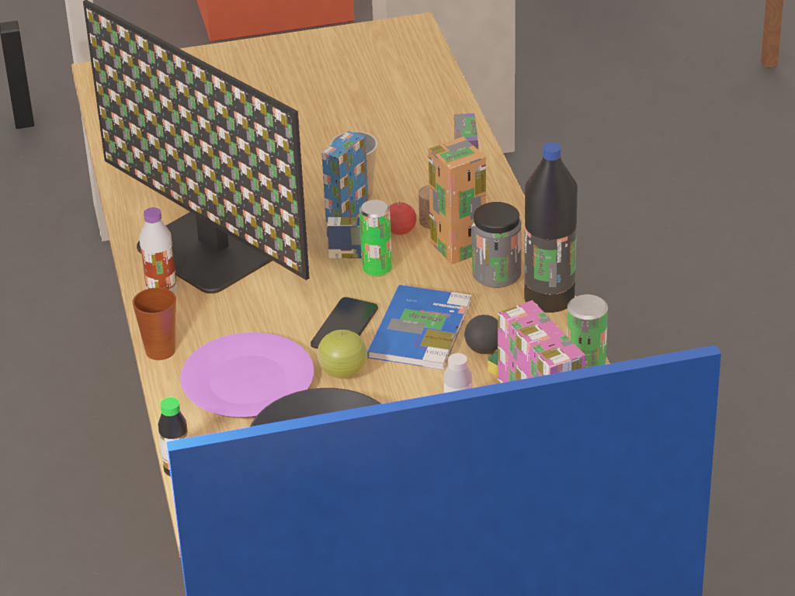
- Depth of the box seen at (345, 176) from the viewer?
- 3.78 meters
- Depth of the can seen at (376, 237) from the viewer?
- 3.71 meters
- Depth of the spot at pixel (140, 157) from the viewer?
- 3.85 meters
